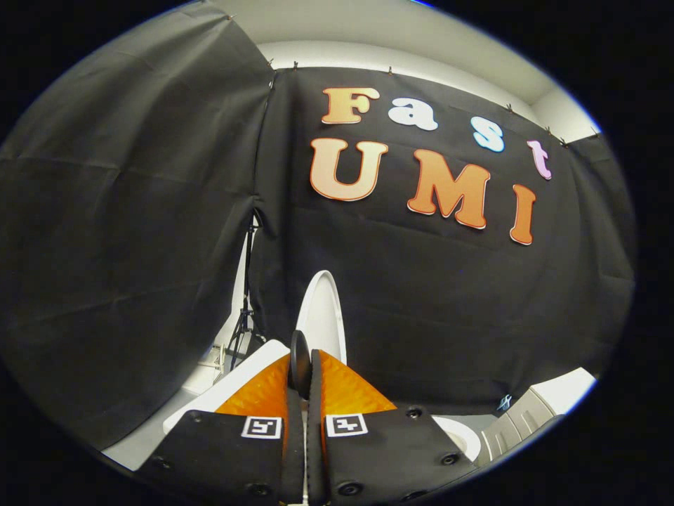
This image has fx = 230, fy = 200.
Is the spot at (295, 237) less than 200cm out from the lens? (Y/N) Y
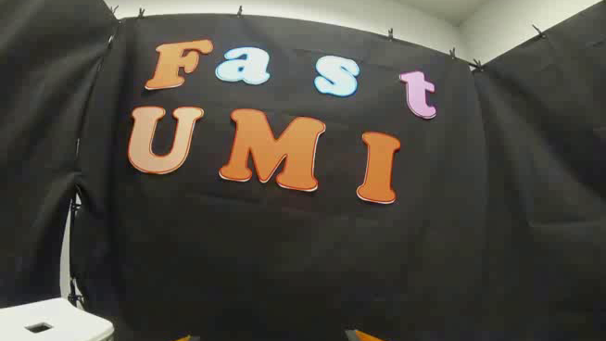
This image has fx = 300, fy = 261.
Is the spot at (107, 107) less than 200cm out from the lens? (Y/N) Y
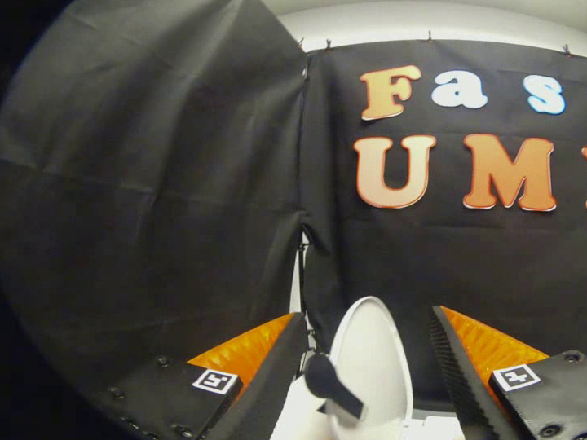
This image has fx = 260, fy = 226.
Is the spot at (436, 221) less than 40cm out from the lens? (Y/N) N
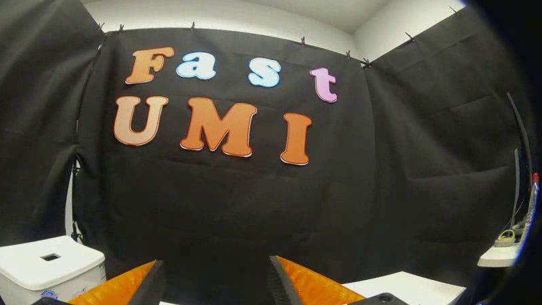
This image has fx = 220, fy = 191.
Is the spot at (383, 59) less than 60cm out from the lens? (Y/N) N
